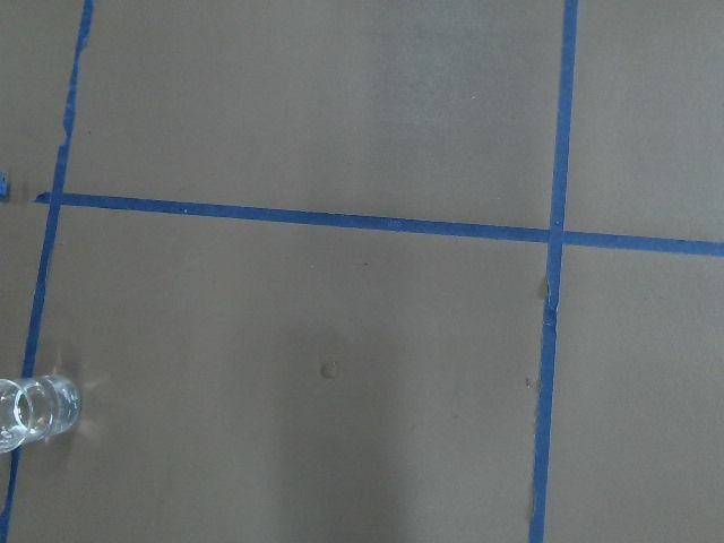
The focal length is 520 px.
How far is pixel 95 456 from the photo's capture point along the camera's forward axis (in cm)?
40.9

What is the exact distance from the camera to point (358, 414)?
393 millimetres

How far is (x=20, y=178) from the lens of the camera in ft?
1.440

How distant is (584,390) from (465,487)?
111 mm

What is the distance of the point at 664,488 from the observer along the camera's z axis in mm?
367

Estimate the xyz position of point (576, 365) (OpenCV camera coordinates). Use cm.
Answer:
(15.5, 7.0, 38.1)

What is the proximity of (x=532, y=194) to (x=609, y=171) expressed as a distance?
0.059 m

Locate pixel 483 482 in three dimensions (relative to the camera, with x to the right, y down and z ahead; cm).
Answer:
(8.7, 15.4, 37.9)

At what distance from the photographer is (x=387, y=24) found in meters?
0.422

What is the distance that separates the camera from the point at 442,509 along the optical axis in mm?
380

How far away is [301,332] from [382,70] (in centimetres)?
21.7

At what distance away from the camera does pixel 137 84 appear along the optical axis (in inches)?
17.22

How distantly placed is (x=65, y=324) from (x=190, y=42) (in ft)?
0.832

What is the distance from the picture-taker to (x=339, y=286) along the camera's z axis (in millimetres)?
404

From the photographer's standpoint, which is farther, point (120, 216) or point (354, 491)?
point (120, 216)

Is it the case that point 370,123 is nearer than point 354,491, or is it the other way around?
point 354,491

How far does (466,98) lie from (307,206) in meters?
0.151

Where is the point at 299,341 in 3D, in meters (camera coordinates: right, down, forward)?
(-0.049, 0.055, 0.403)

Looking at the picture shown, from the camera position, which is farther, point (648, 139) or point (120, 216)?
point (120, 216)

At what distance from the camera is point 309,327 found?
0.403m

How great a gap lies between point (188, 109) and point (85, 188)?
0.353 feet
